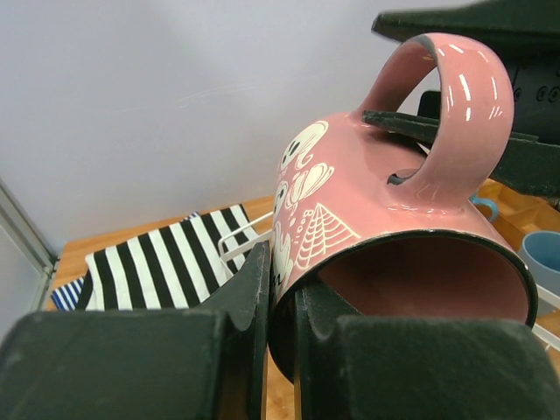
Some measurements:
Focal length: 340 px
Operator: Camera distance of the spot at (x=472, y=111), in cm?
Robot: 7.9
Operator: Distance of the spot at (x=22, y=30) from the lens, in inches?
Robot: 18.0
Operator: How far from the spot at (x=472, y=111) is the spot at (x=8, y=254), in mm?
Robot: 718
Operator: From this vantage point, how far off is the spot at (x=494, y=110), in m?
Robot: 0.078
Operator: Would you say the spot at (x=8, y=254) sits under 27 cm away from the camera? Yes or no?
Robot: No.
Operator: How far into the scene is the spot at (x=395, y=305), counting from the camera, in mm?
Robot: 139
